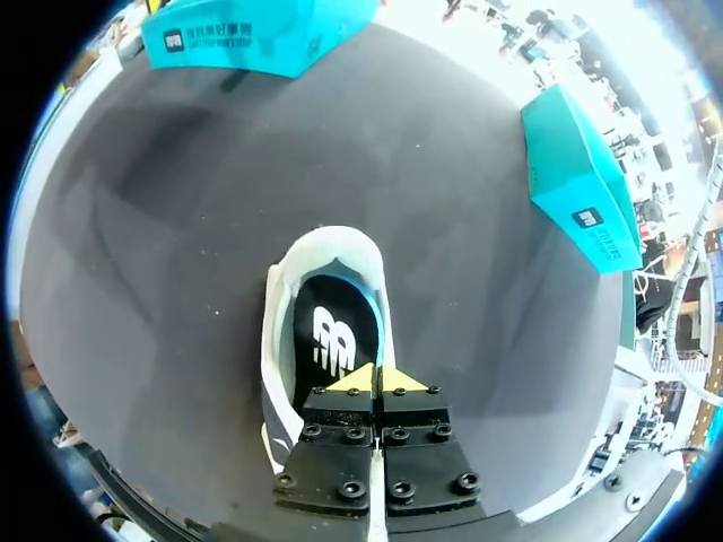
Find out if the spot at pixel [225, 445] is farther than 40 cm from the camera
No.
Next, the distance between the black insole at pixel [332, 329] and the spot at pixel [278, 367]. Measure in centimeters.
About 3.8 cm.
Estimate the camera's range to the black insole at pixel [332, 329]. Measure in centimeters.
About 12.9 cm.
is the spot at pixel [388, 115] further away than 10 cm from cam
Yes.
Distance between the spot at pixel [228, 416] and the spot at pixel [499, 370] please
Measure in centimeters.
About 32.1 cm.
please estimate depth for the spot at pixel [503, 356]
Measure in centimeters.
About 27.1 cm.
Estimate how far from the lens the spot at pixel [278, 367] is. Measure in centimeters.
About 11.7 cm.
